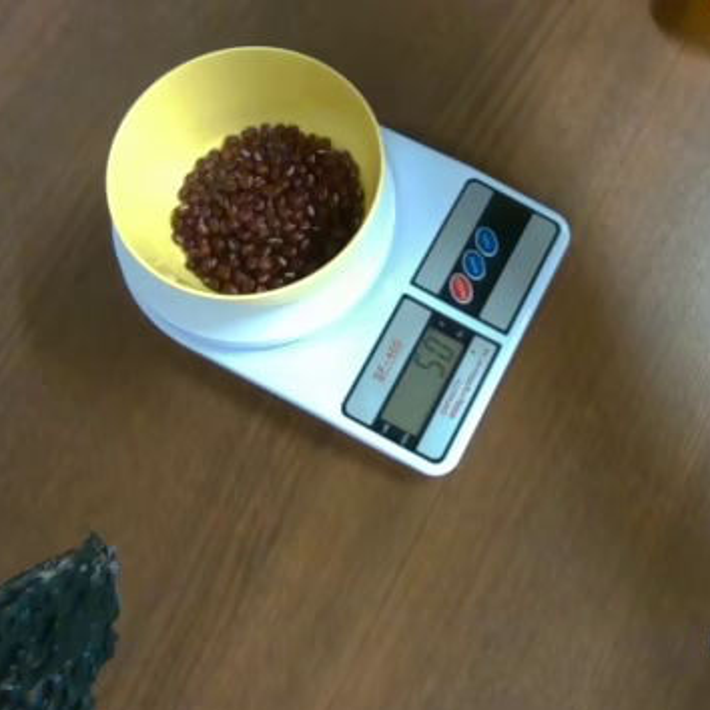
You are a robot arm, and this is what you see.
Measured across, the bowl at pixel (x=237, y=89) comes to 12.0 cm.
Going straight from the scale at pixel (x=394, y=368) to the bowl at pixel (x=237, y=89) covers 15.2 cm.
